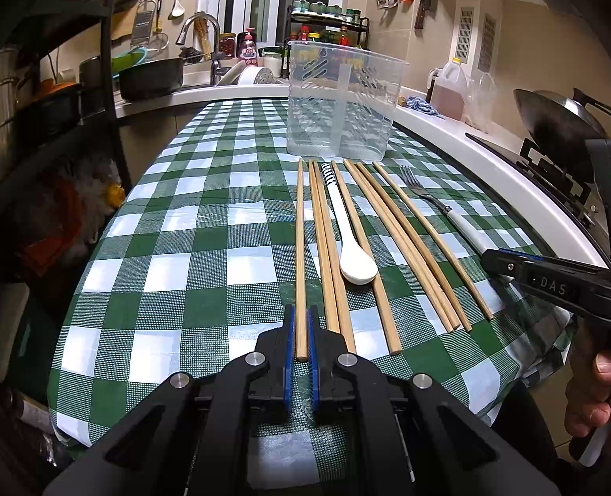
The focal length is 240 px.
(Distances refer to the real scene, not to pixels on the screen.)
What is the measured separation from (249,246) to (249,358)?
10.0 cm

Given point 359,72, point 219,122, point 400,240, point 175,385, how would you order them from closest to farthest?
point 175,385
point 400,240
point 359,72
point 219,122

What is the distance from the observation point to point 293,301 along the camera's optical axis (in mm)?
137

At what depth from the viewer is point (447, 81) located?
0.595 metres

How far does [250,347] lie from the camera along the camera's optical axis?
4.46 inches

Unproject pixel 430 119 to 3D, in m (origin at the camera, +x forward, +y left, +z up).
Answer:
(0.451, -0.289, 0.297)

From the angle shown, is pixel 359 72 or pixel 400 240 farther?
pixel 359 72

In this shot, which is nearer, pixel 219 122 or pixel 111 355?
pixel 111 355

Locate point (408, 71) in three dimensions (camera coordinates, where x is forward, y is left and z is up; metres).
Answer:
(0.702, -0.404, 0.691)

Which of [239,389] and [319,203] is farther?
[319,203]

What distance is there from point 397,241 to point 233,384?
0.521ft

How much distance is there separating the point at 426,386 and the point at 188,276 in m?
0.141

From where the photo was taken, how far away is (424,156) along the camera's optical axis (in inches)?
14.72

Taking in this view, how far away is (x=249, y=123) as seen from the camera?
418 mm

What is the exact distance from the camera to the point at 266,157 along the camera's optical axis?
28.4 cm

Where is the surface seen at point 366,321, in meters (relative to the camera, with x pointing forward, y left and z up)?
(0.130, -0.035, -0.041)

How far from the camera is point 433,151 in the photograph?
0.412m

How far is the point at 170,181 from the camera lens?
228 mm

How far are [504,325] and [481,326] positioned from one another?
2.7 centimetres

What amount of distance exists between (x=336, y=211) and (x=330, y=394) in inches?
6.15

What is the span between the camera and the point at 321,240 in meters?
0.173

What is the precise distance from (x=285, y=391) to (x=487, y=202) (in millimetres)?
353

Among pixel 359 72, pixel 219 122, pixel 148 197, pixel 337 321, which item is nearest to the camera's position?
pixel 337 321
